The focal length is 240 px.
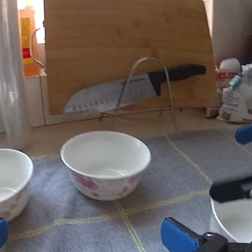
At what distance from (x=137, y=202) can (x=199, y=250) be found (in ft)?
0.72

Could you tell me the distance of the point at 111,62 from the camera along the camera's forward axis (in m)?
0.43

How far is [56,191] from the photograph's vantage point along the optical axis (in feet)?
0.96

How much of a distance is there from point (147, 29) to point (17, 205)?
1.279ft

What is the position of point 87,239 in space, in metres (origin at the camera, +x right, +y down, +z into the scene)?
(-0.040, 0.121, 0.232)

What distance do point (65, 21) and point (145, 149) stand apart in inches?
10.73

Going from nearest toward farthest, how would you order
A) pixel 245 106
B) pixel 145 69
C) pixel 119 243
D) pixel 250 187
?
pixel 250 187 → pixel 119 243 → pixel 145 69 → pixel 245 106

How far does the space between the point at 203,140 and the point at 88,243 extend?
321 millimetres

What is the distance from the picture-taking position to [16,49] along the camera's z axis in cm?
33.5

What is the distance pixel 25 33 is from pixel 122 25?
18.4 cm

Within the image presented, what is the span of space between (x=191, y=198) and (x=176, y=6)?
15.43 inches

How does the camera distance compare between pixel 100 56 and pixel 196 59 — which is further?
pixel 196 59

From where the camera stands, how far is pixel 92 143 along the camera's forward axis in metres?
0.34

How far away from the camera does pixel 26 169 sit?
26.9 centimetres

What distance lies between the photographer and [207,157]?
0.41m

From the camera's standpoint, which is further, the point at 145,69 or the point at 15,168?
the point at 145,69

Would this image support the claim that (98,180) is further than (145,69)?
No

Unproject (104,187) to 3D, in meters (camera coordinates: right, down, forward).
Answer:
(-0.024, 0.069, 0.262)

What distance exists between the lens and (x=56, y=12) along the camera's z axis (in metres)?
0.39

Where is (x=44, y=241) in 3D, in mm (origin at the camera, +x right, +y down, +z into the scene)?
(-85, 122, 221)

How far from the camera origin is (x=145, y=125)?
0.51 meters

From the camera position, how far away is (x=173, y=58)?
46.8cm

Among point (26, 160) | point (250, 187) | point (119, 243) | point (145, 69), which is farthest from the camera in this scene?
point (145, 69)
